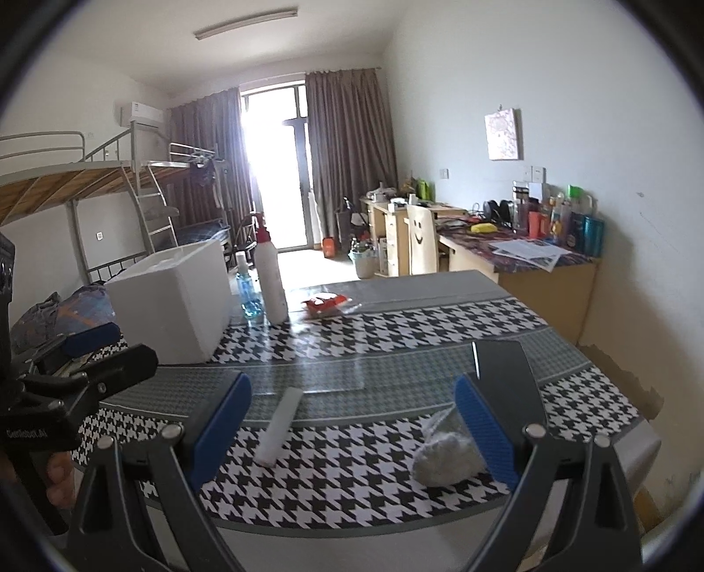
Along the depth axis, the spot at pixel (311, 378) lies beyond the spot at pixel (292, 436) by 87 mm.
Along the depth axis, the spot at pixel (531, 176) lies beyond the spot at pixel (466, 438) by 831 mm.
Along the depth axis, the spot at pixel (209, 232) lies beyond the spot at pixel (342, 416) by 2870 mm.
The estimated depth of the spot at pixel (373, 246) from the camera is 2759 mm.
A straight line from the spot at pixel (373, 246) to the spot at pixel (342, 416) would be 2588 mm long.
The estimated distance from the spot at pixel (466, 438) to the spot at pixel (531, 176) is 1373 mm.
